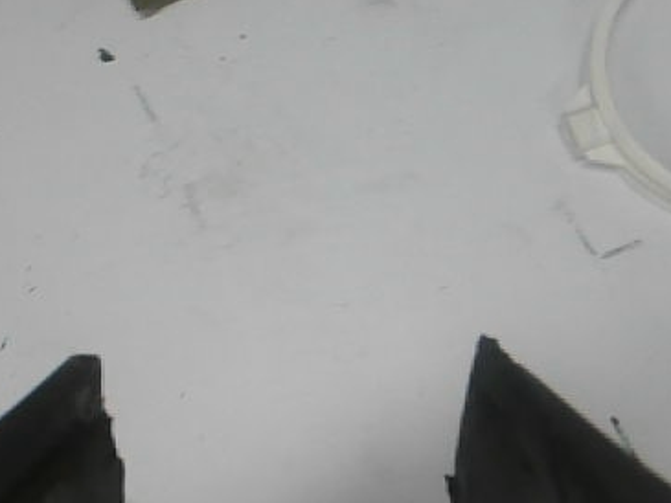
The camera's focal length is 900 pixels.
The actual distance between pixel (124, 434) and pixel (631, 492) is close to 29.5 cm.
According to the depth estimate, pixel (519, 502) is 10.2 cm from the camera.
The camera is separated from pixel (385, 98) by 37.9 cm.
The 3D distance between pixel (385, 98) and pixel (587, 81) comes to 8.1 cm.
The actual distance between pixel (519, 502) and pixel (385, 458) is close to 25.0 cm.
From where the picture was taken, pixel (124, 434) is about 35.6 cm away.
